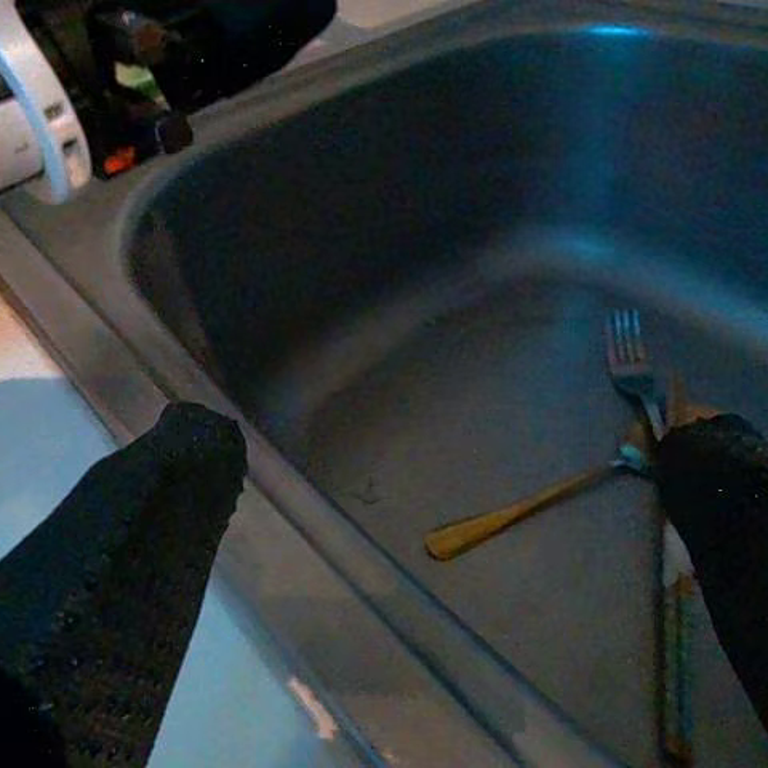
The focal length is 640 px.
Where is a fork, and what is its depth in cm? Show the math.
Position in the image: (628, 356)
Edges: (612, 380), (652, 372)
Apparent span = √((652 - 612)² + (380 - 372)²) = 41 px
Physical span ≈ 2.6 cm
Distance = focal length · physical span / apparent span = 640 · 2.6 / 41 = 40.6 cm
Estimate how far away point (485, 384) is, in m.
0.42
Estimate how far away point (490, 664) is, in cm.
12.7
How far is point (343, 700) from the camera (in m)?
0.12
